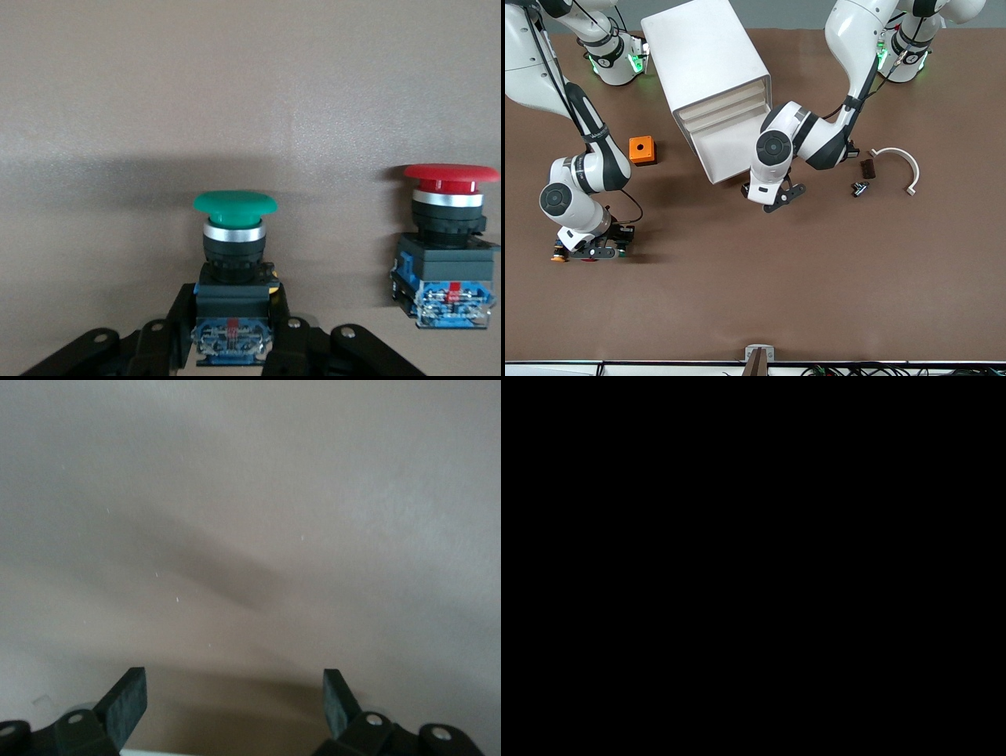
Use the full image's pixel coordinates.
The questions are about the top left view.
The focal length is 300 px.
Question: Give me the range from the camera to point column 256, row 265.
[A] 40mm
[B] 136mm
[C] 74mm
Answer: [B]

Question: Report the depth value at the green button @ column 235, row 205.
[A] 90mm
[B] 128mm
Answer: [B]

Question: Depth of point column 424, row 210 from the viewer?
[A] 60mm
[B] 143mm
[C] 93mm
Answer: [B]

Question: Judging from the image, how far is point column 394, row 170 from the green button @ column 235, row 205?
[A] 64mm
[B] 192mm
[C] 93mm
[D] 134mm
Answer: [C]

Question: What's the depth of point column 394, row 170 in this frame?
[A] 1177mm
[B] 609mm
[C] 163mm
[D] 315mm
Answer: [C]

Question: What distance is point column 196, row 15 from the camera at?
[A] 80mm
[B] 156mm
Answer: [B]

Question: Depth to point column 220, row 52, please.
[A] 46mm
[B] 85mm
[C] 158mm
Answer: [C]

